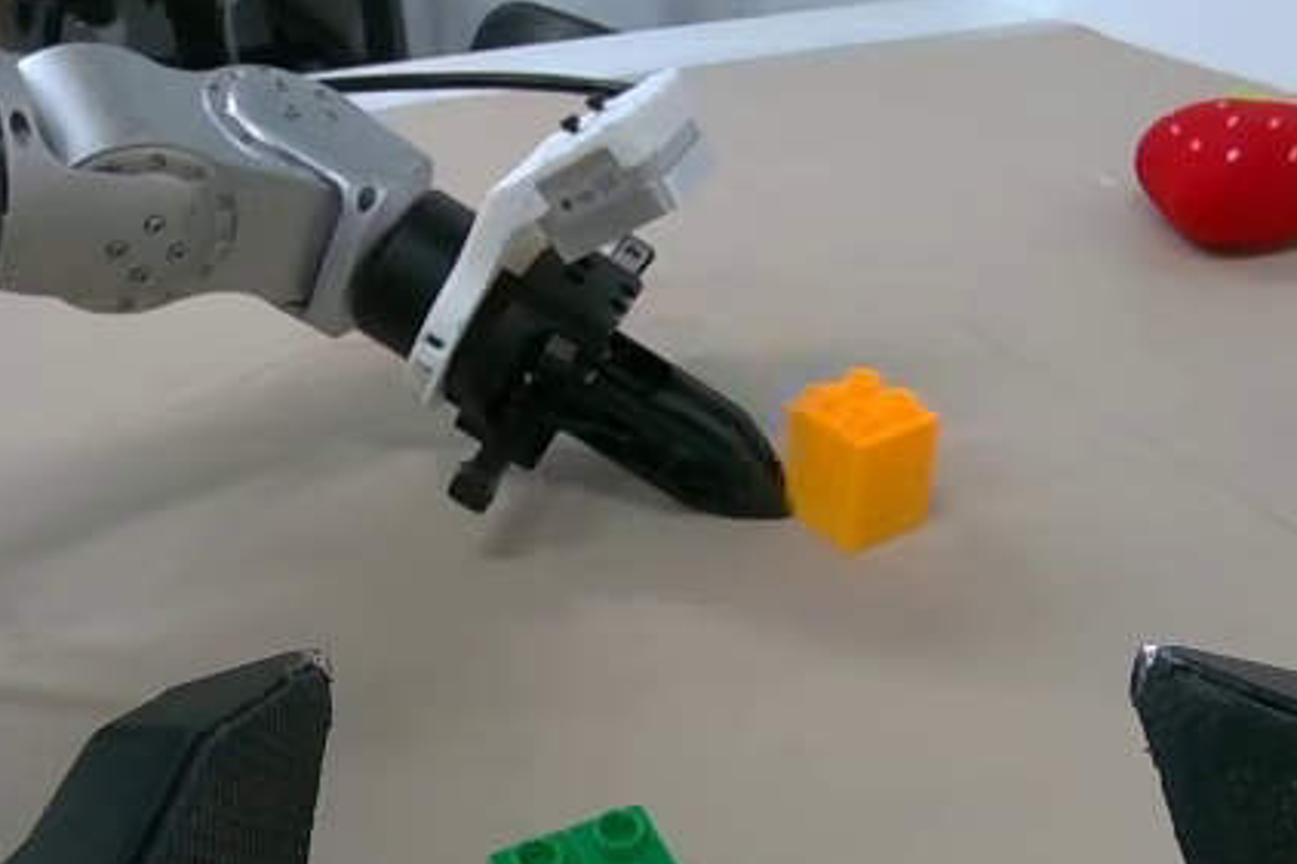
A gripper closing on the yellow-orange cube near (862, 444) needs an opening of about 41 mm.
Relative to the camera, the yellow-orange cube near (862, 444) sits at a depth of 326 mm.
